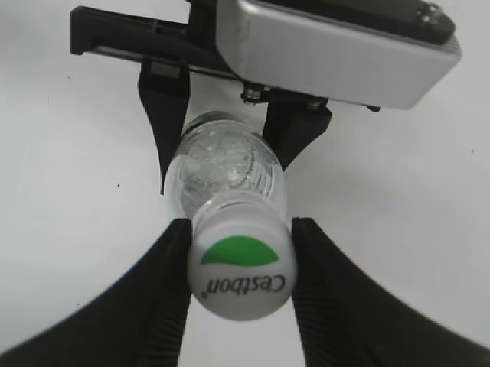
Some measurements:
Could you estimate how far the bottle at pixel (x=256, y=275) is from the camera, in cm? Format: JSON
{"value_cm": 10.1}
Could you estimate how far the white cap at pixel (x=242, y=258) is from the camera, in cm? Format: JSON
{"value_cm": 10.0}
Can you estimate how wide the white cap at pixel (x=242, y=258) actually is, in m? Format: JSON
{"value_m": 0.029}
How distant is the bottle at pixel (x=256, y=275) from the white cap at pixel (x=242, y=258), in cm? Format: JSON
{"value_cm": 0.6}
